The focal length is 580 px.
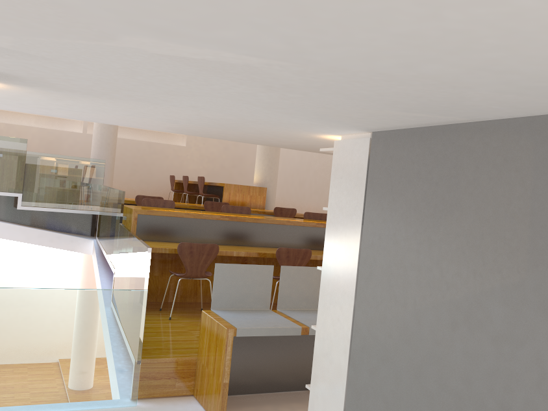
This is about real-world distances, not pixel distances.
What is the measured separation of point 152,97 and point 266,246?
162 inches

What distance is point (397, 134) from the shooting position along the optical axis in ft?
8.56

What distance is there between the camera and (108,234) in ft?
22.4

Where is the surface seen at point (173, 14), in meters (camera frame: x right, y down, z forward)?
(-0.21, -0.40, 1.19)

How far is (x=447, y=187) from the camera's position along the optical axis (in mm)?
2286

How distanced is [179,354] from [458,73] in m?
3.22

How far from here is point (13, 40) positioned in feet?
5.21

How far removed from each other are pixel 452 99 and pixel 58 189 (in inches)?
297

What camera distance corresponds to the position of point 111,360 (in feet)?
12.3

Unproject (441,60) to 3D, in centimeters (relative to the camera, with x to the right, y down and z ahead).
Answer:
(39, -34, 134)

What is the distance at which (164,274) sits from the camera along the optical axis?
5875 mm

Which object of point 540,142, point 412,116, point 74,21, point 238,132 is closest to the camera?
point 74,21

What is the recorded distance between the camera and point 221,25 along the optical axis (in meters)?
1.23

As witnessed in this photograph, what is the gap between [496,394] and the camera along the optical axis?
198 cm

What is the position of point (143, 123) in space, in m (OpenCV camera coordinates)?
(-0.78, -0.50, 3.48)

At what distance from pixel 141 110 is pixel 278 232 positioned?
370cm

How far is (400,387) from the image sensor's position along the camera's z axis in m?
2.46

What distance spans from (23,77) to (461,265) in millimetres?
1818

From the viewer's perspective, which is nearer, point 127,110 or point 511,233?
point 511,233

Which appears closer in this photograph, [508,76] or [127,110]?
[508,76]

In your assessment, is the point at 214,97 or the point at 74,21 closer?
the point at 74,21

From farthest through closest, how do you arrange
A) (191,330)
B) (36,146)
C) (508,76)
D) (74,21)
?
(36,146) > (191,330) > (508,76) > (74,21)

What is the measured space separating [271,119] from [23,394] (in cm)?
231
